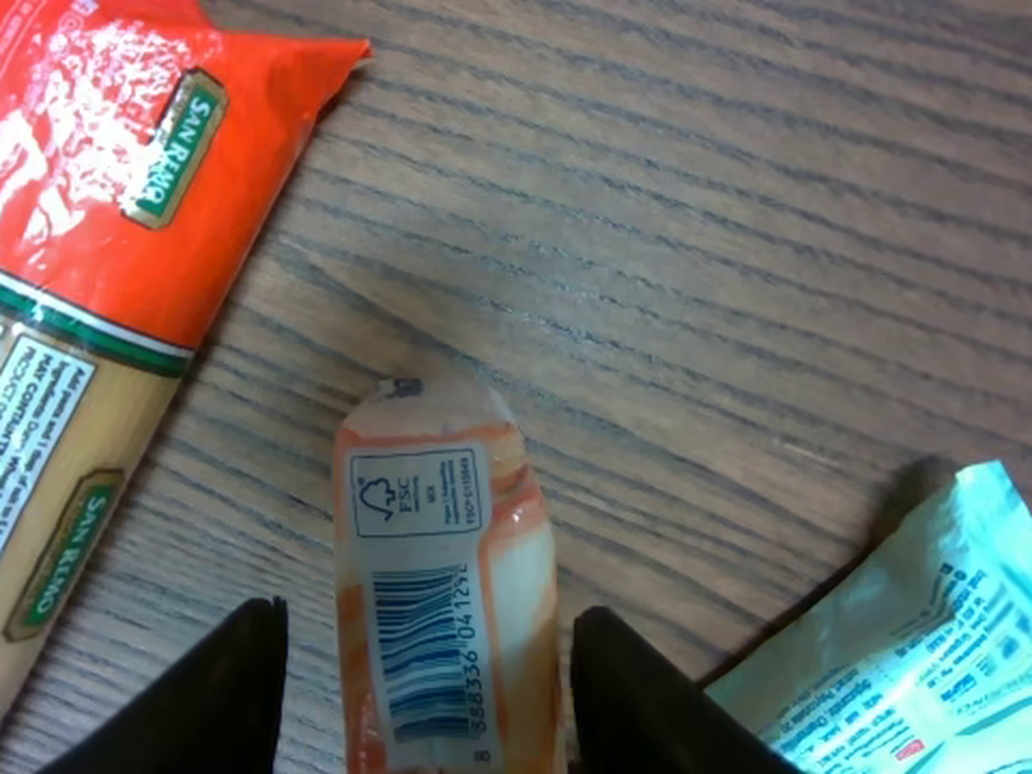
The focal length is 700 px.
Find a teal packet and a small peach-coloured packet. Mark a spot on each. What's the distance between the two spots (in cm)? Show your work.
Teal packet: at (953, 624), depth ≈ 11.5 cm
Small peach-coloured packet: at (448, 495), depth ≈ 8.7 cm
Offset in the image plane ≈ 8.9 cm
Depth offset = 11.5 - 8.7 = 2.8 cm
Total distance = √(offset in the image plane² + depth offset²) = √(8.9² + 2.8²) = 9.3 cm
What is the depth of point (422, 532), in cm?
8.7
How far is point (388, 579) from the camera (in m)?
0.09
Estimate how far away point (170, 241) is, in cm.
11.0
